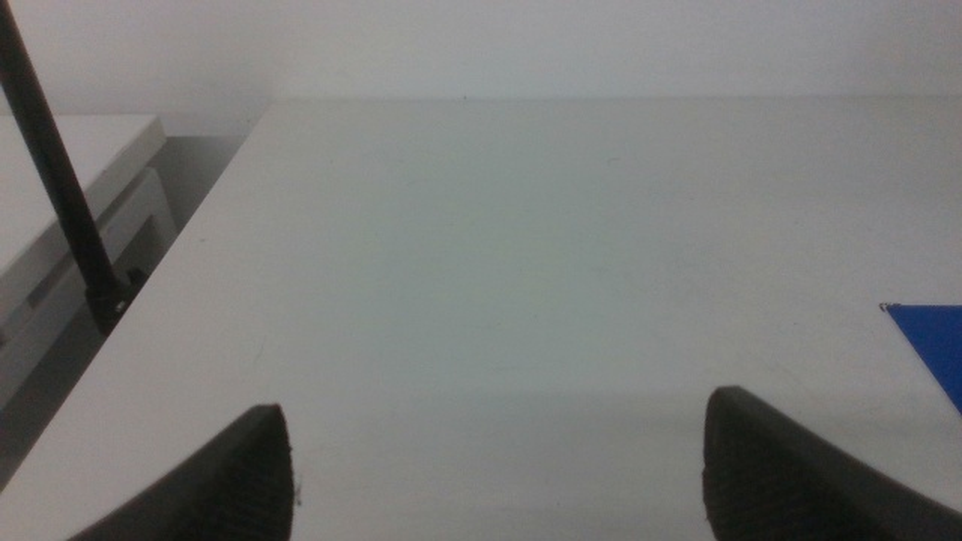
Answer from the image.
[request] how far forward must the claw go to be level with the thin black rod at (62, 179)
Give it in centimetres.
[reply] Close to 28.8 cm.
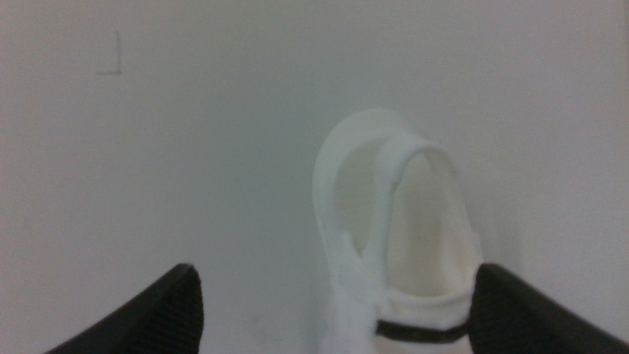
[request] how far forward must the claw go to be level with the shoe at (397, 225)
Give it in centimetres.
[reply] Close to 6.4 cm.
